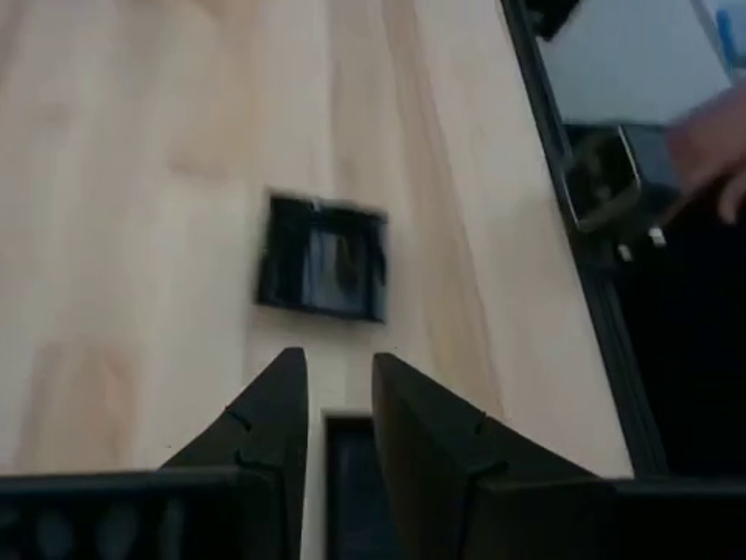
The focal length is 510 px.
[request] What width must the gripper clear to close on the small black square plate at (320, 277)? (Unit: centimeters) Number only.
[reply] 5.8
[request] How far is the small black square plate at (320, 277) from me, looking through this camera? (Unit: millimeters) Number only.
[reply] 233
